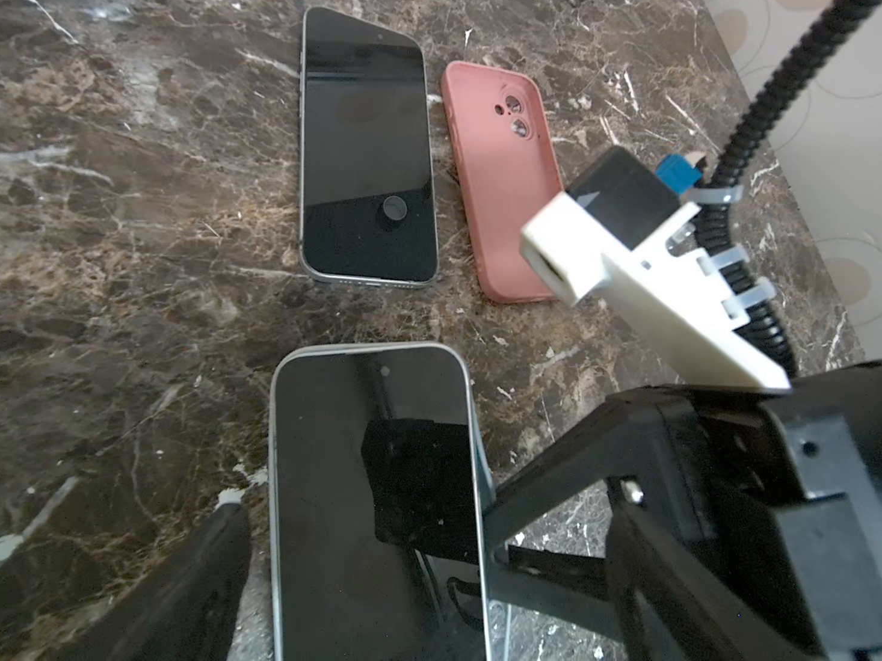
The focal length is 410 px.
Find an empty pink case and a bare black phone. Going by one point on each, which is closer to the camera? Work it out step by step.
Empty pink case: pixel (503, 183), depth ≈ 25.8 cm
Bare black phone: pixel (365, 151), depth ≈ 21.4 cm
Depths: 21.4 < 25.8
Closer to the camera: bare black phone
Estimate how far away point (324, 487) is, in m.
0.136
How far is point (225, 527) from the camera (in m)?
0.082
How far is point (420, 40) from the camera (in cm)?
26.4
